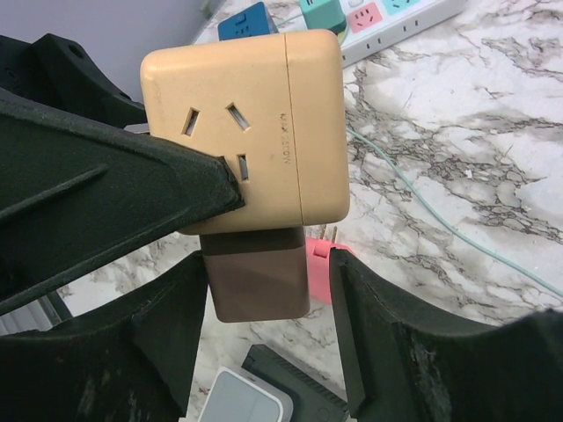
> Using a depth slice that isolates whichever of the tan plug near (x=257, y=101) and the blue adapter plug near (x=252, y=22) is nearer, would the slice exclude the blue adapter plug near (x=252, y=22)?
Yes
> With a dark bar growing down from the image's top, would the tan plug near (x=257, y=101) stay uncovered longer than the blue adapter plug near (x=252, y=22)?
Yes
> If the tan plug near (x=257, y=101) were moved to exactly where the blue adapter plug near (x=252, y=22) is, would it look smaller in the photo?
Yes
